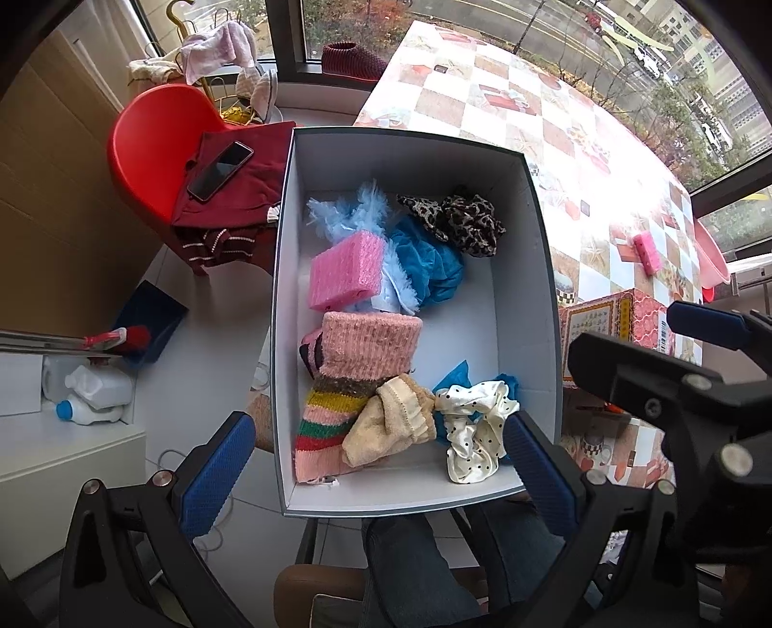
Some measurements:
Edge to edge, the beige cloth at pixel (395, 419) spans 4.7cm.
From the camera's viewpoint, the closer of the beige cloth at pixel (395, 419) and the box at pixel (500, 321) is the beige cloth.
From the viewpoint of this photo, the pink sponge at pixel (344, 273) is 20.8cm away.
